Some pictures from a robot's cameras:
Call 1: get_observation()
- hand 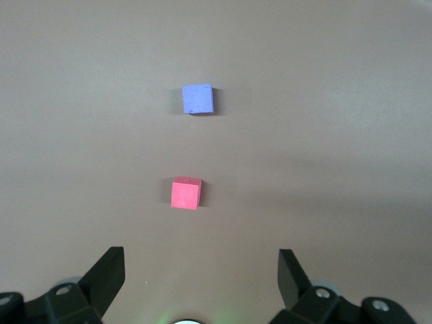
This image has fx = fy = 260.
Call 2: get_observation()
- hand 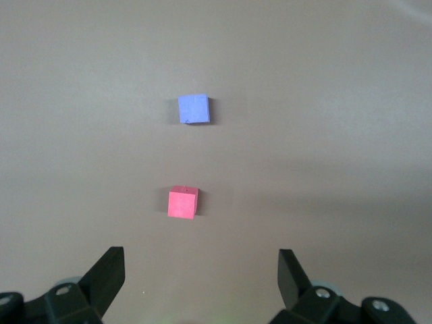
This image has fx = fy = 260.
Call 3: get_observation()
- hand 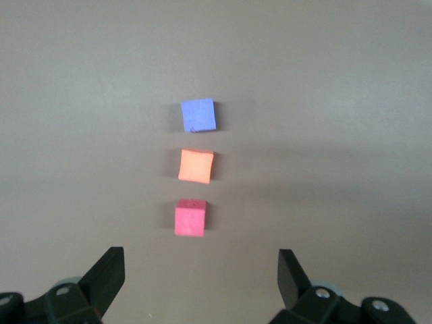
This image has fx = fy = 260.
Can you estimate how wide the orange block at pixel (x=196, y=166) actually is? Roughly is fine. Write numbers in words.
Three inches.
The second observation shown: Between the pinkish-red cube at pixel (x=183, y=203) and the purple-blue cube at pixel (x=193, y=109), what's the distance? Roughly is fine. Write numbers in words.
Eight inches.
